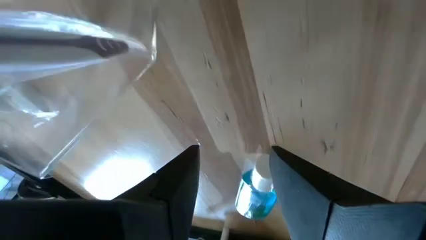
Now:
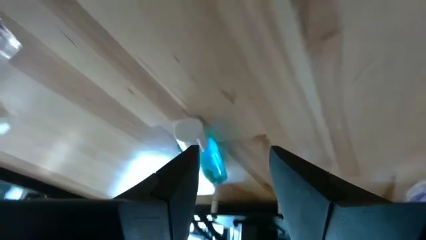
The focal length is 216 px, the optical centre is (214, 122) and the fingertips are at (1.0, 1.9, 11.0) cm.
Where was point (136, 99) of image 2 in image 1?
[226, 125]
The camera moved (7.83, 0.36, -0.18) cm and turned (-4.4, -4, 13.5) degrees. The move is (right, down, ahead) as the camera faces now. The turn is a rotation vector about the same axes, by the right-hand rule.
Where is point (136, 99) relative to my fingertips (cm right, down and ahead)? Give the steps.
In image 1: (226, 125)
Lens distortion: small
Corrected for the turn = (226, 125) rotated by (4.4, 4, -13.5) degrees = (240, 104)
Parallax in x = 240 − 136 = 104 px
Pixels from centre = 240 − 214 = 26 px
Depth = (focal length × move right − pixels from centre × move ahead) / parallax = (216 × 7.83 − 26 × (-0.18)) / 104 = (1691.28 − (-4.68)) / 104 = 1695.96 / 104 = 16.3 cm
Right of the camera = (x − centre x) × depth / focal length = (136 − 214) × 16.3 / 216 = -5.9 cm
Down from the camera = (y − centre y) × depth / focal length = (99 − 122) × 16.3 / 216 = -1.7 cm
Offset = (right, down, depth) − fingertips = (-5.9, -1.7, 16.3) − (1.0, 1.9, 11.0) = (-6.9, -3.6, 5.3) cm
Is that point where the fingertips would close? no
